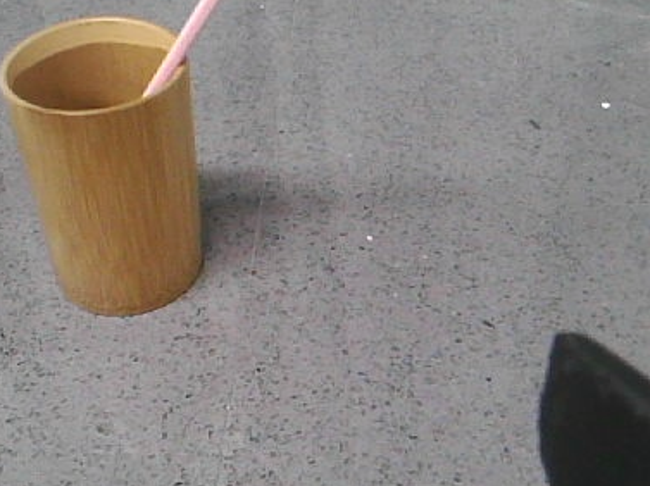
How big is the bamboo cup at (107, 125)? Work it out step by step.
Real span: about 14.6 cm
Edge pixels: (76, 19), (162, 304)
Span in the image = sqrt((162 - 76)^2 + (304 - 19)^2) = 298 px
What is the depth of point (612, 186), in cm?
49.8
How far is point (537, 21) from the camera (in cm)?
63.9
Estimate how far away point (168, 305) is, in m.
0.43
